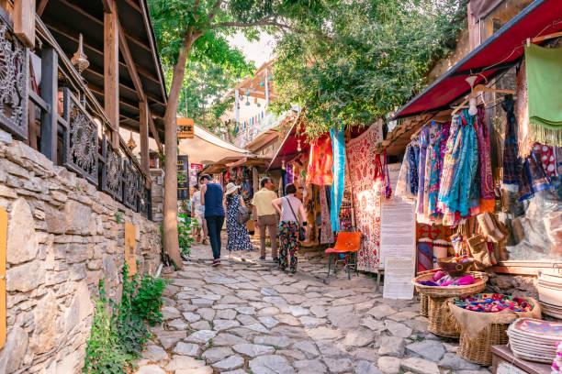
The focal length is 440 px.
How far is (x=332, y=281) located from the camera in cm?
818

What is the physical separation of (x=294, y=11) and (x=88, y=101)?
6032 millimetres

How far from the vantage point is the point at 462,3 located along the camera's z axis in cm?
750

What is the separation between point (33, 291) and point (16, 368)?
0.42m

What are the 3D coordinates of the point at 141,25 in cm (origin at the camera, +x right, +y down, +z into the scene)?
(-201, -235, 637)

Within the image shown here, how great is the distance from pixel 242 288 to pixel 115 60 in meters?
4.11

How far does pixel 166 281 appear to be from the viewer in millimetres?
7148

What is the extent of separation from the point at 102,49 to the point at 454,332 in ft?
22.5

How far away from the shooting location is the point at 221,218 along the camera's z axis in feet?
30.7

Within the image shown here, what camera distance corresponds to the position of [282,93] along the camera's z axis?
9.04m

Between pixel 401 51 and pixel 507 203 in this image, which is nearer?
pixel 507 203

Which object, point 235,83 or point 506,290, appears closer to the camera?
point 506,290

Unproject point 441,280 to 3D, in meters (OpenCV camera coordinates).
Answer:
(2.01, 1.18, 5.51)

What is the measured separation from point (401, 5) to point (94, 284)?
7697 millimetres

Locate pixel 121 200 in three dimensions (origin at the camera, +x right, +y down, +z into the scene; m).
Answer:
(-1.93, 0.16, 5.32)

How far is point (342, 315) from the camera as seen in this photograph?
6133 millimetres

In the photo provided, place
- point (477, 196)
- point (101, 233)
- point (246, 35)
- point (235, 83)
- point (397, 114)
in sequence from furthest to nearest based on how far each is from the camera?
point (235, 83) > point (246, 35) > point (397, 114) > point (477, 196) > point (101, 233)

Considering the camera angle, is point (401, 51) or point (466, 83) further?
point (401, 51)

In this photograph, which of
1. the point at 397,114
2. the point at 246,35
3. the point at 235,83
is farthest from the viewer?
the point at 235,83

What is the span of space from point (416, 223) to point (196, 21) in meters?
5.54

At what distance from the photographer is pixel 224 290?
7.28 metres

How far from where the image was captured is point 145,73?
8078mm

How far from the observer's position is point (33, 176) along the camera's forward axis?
2484 millimetres
